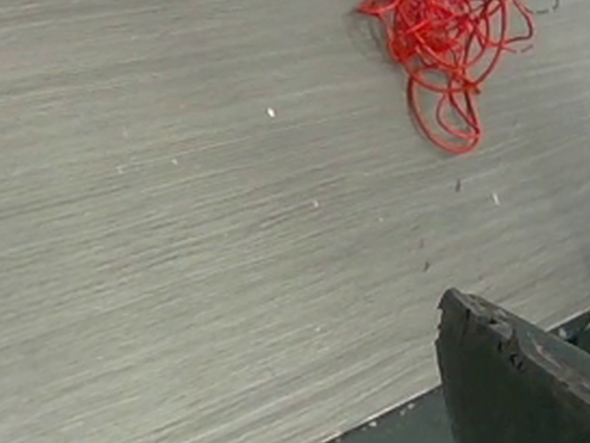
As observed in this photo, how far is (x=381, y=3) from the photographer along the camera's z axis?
1.992 feet

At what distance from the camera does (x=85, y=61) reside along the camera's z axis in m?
0.46

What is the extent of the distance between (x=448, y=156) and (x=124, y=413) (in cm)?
30.1

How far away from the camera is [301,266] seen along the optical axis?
1.618 feet

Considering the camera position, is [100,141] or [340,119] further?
[340,119]

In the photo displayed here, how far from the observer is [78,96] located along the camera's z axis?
0.45 m

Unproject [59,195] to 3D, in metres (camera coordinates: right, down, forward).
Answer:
(-0.120, -0.013, 0.422)

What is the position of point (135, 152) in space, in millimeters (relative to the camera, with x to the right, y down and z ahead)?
(-87, -38, 455)

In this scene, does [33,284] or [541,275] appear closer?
[33,284]

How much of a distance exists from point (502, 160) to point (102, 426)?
1.184 feet

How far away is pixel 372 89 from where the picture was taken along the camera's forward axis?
0.58m

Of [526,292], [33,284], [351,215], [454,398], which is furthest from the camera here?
[526,292]

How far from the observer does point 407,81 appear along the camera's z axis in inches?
23.50

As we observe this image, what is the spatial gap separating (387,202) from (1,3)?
0.26m

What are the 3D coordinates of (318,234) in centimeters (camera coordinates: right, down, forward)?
(1.3, 0.8, 50.8)

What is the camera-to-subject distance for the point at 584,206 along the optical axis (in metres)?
0.66

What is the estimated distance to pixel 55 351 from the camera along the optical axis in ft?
1.29

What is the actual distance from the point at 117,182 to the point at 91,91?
0.05m

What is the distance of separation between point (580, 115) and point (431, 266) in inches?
9.24

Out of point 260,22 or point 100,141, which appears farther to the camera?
point 260,22

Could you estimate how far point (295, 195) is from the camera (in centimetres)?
50.8

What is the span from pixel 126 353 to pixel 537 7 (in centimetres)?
48.0

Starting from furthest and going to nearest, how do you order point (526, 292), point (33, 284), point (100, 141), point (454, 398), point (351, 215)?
point (526, 292)
point (351, 215)
point (100, 141)
point (33, 284)
point (454, 398)
